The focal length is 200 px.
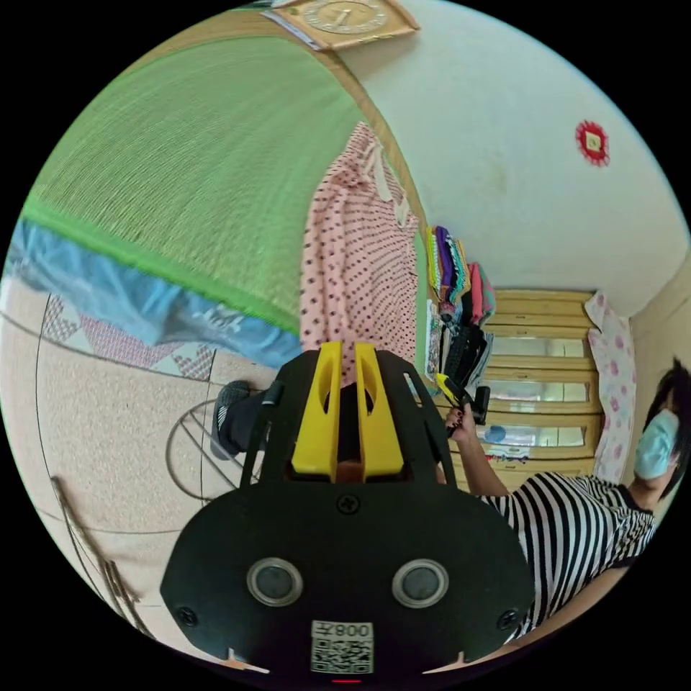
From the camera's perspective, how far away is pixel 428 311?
106.9 cm

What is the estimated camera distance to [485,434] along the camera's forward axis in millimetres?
1618

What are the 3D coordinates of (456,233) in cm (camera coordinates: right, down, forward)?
(79.1, -87.8, 122.1)

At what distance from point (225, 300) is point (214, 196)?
12.6cm

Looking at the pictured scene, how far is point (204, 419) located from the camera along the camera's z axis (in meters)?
0.704

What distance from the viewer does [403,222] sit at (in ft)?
2.324

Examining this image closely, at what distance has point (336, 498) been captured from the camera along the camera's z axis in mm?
49

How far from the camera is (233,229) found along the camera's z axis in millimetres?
183

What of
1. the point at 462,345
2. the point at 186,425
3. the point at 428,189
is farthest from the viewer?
the point at 462,345

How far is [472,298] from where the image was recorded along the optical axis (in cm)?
139.6

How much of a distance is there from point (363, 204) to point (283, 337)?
0.403 metres

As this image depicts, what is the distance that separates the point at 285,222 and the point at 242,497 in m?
0.306

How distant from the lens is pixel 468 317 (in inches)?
57.06

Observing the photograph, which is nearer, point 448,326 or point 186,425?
point 186,425

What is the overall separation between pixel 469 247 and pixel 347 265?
1523 mm

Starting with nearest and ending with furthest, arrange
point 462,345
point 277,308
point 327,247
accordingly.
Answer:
point 277,308 → point 327,247 → point 462,345

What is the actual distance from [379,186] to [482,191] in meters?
0.849

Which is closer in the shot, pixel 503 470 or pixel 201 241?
pixel 201 241

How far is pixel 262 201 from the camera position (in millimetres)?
210

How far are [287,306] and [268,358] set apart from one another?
173 mm

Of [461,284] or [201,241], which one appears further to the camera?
[461,284]

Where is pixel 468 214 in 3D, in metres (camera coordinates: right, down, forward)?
(0.788, -0.914, 1.020)

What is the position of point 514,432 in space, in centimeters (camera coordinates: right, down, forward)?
(157.5, 75.7, 146.2)
